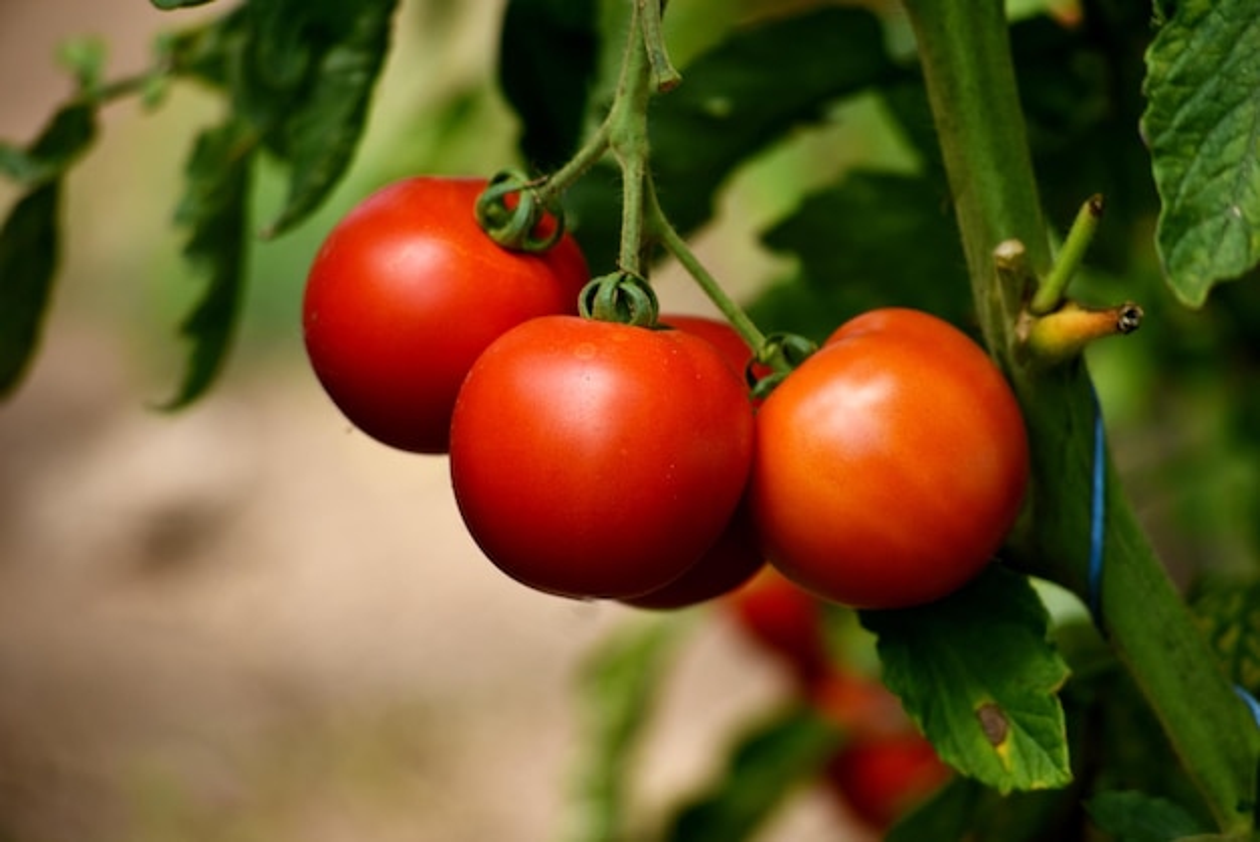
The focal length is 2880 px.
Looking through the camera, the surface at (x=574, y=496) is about 62 centimeters away.
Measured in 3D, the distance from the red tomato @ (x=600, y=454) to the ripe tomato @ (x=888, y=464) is 7 centimeters.
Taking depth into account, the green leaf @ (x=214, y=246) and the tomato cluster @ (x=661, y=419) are 25 centimeters apart.
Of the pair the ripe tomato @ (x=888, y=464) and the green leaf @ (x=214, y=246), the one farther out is the green leaf.
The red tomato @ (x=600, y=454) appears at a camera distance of 62 centimeters.
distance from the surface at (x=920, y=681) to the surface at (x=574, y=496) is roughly 10 centimeters
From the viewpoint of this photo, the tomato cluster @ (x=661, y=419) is 62 centimeters away.
